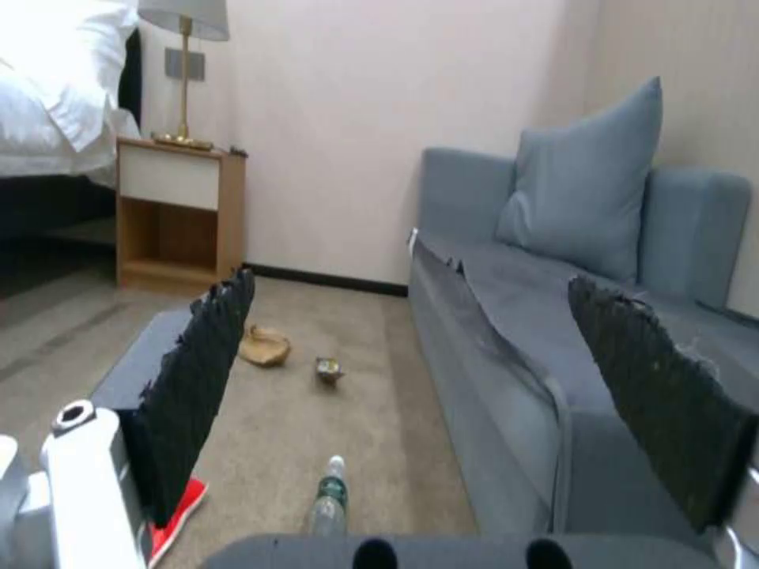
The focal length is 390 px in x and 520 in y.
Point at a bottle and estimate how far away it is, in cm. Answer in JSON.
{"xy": [329, 499], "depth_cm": 65.1}
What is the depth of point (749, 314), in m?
0.999
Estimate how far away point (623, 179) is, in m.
1.239
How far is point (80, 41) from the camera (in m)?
1.508
